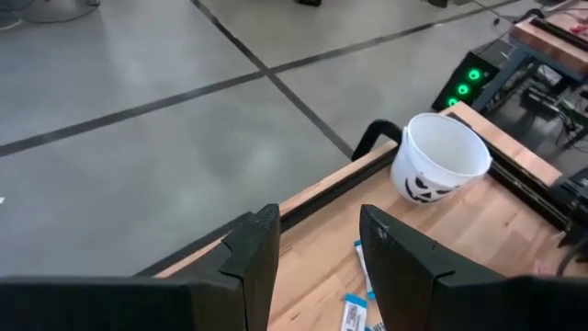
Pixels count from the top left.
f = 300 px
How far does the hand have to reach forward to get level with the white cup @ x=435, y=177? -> It's 14in.
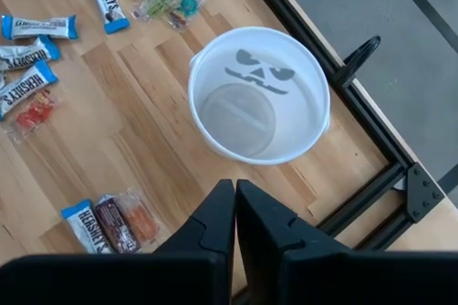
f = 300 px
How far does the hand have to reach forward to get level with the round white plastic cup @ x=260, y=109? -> It's 12in.
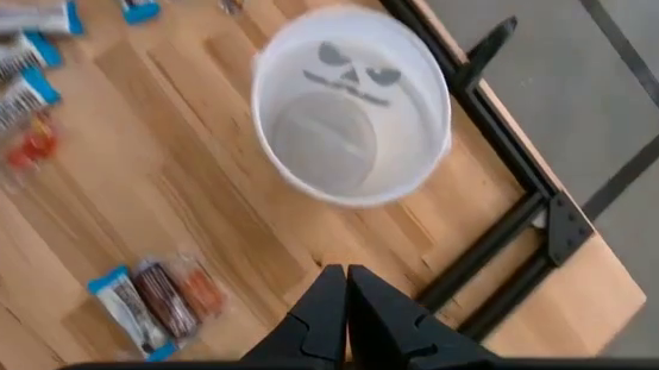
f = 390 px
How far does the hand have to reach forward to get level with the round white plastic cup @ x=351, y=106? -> It's 12in.
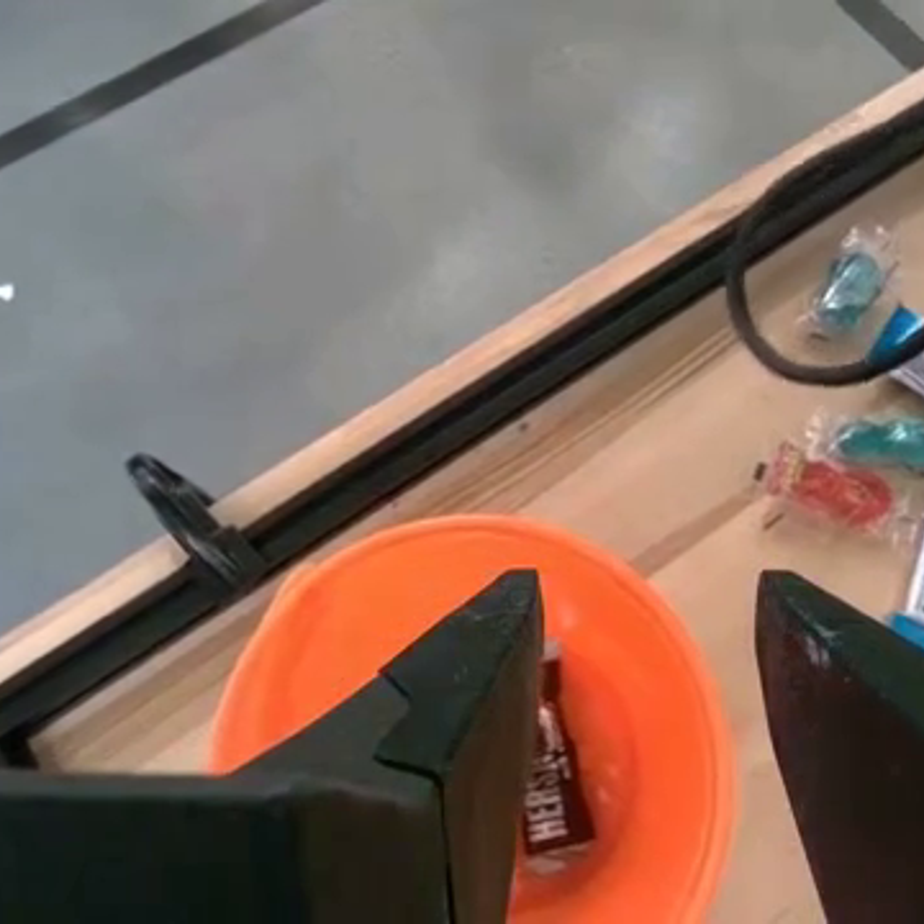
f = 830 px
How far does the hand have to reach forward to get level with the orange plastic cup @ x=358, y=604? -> It's 5in.
